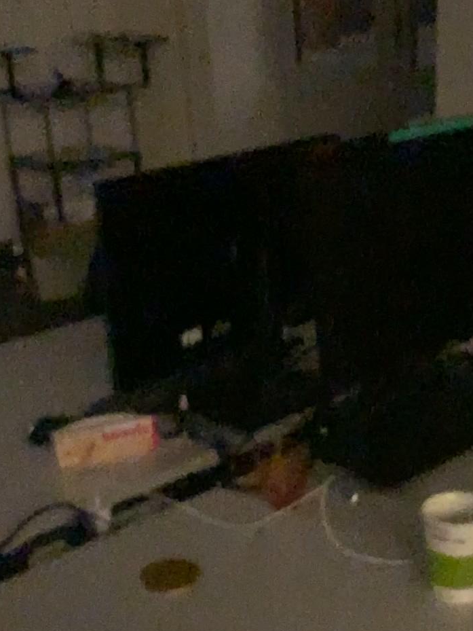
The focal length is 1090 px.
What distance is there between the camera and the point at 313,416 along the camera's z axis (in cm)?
182

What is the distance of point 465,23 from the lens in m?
3.35

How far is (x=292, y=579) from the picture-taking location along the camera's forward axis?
4.83 feet

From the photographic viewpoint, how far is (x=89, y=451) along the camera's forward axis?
1.84 m

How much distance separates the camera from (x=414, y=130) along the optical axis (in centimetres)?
171

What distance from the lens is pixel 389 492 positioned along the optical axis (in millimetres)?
1676

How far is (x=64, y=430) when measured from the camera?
1.90 metres
